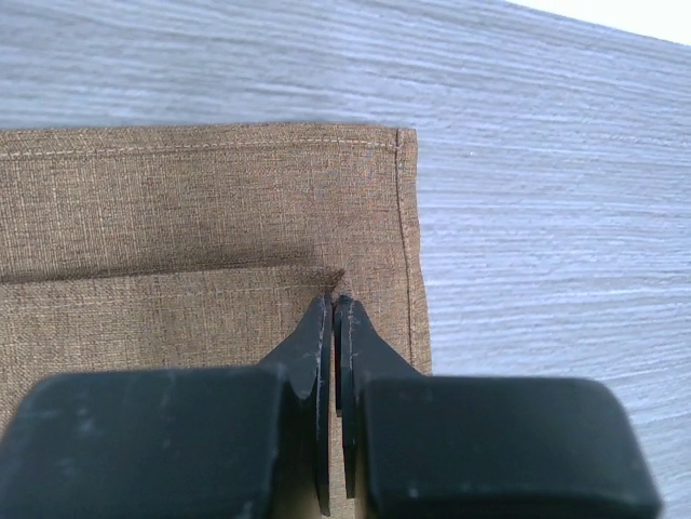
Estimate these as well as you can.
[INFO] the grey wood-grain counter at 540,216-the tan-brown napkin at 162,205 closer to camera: tan-brown napkin
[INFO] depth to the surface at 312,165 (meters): 0.18
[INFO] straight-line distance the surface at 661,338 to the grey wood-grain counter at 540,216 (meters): 0.12
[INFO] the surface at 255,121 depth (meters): 0.17
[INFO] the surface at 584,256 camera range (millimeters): 231
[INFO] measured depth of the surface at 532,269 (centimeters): 22
